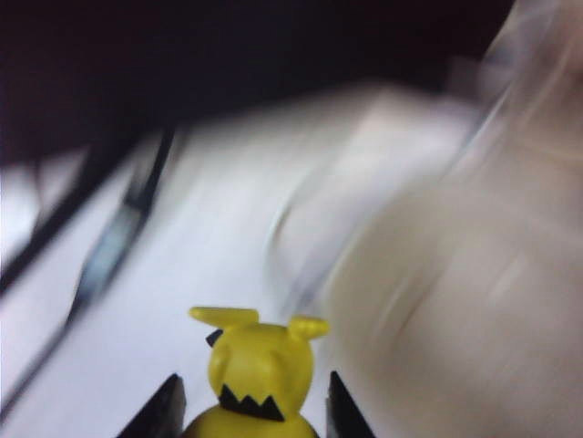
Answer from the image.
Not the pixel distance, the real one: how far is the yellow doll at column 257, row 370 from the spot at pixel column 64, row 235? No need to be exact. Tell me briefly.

It comes to 260 mm.

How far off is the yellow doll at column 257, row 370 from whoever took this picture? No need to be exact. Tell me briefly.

About 104 mm from the camera.

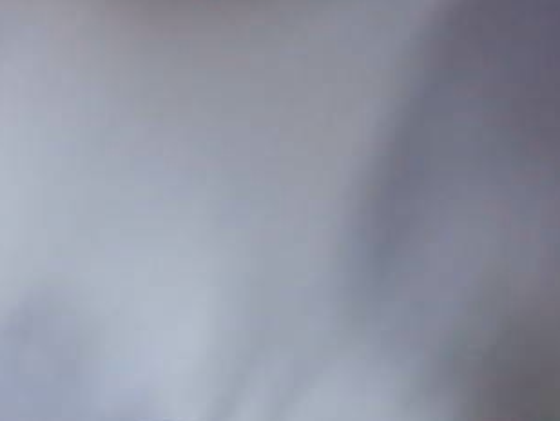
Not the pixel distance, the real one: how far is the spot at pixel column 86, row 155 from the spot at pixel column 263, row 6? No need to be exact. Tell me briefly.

It comes to 43 mm.

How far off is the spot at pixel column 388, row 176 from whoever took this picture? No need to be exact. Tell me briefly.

About 153 mm from the camera.

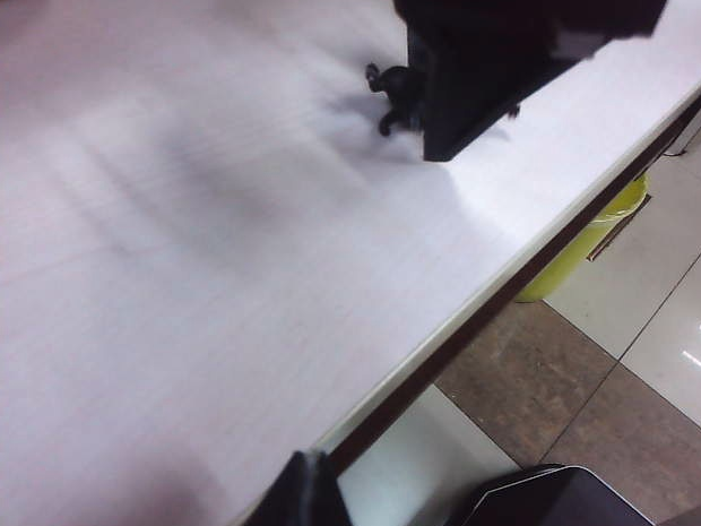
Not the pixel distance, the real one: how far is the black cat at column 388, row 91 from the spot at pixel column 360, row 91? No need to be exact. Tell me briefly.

It comes to 18 mm.

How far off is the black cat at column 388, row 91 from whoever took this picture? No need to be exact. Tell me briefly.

About 203 mm from the camera.

